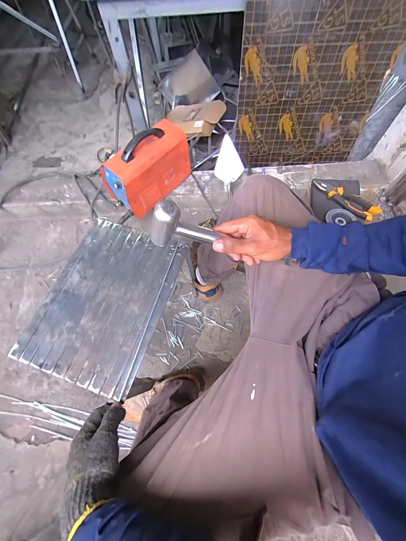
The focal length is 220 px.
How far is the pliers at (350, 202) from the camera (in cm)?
64.4
